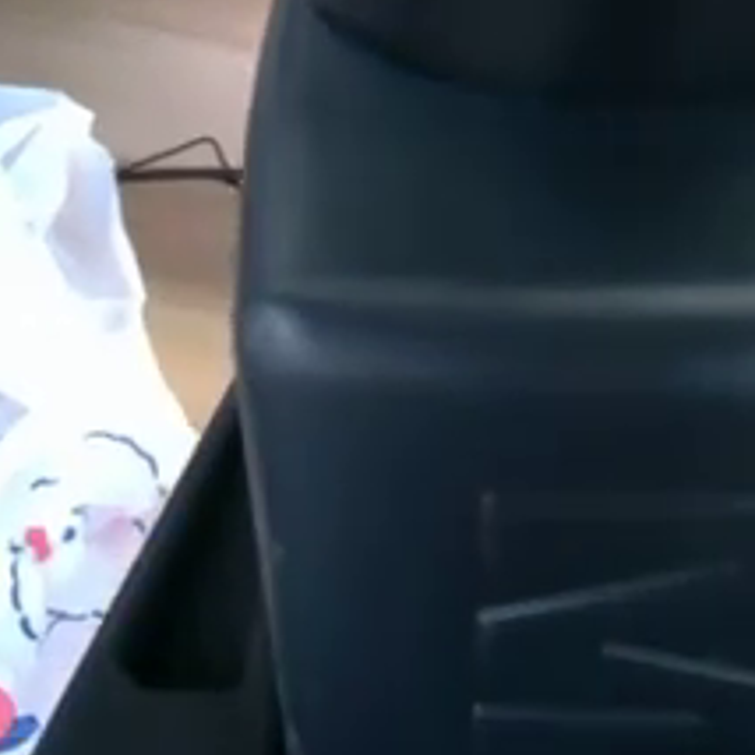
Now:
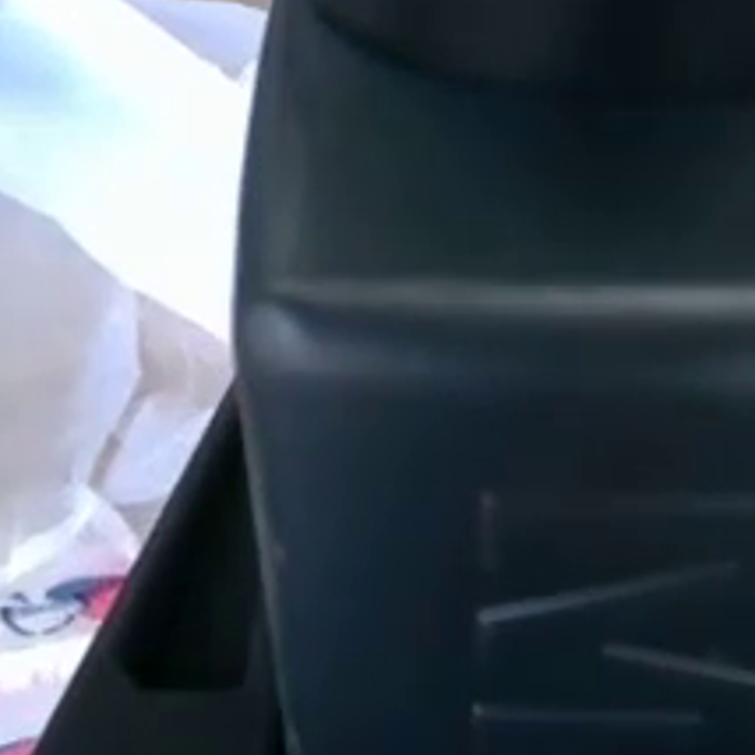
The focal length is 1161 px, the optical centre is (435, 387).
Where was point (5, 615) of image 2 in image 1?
out of view
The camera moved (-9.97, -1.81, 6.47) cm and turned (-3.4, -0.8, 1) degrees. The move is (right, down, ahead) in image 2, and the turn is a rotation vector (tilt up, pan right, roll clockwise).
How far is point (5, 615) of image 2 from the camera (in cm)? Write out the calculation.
Match in image 1: out of view, so can't triangulate
Depth by eye ~ 30.0 cm
